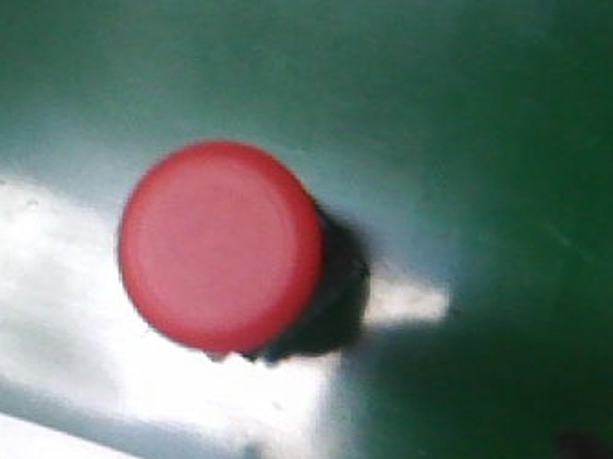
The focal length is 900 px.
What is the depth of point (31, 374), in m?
0.244
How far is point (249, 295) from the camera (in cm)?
14.2
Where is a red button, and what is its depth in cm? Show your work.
Position in the image: (221, 226)
Edges: (220, 142), (220, 352)
Size in pixels = 352 - 142 = 210 px
Actual size ≈ 3.4 cm
Depth = focal length × actual size / size in pixels = 900 × 3.4 / 210 = 14.6 cm
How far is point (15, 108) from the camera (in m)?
0.252
